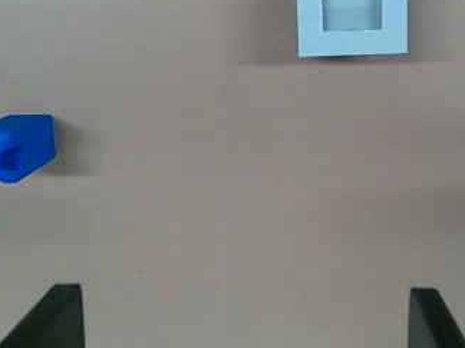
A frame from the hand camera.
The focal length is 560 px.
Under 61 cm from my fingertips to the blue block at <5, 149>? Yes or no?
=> yes
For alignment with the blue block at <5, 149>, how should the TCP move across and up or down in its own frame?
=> left 23.6 cm; down 3.2 cm
